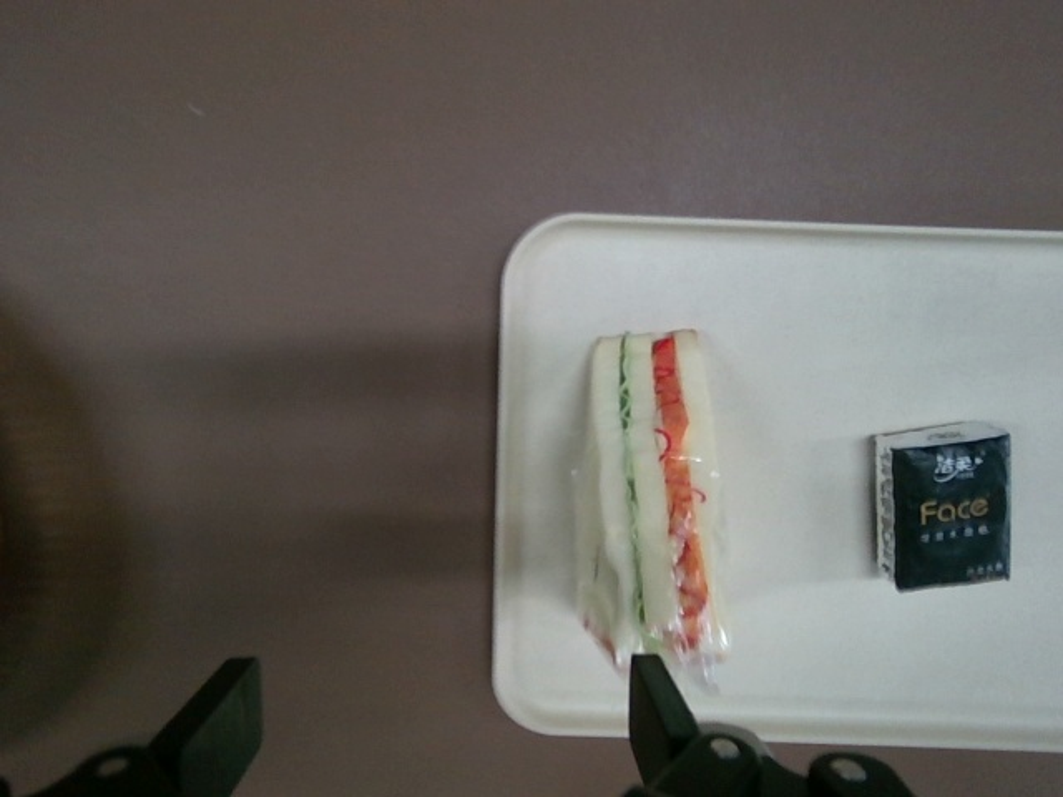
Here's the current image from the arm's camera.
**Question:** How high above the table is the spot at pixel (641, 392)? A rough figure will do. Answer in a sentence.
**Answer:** It's 35 mm up.

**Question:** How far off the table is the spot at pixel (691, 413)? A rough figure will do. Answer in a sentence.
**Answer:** Its height is 42 mm.

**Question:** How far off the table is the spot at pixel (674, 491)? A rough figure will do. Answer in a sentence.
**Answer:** It's 67 mm up.

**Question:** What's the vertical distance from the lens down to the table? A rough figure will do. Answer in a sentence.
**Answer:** It's 311 mm up.

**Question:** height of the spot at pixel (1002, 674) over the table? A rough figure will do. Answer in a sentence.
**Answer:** It's 0 mm up.

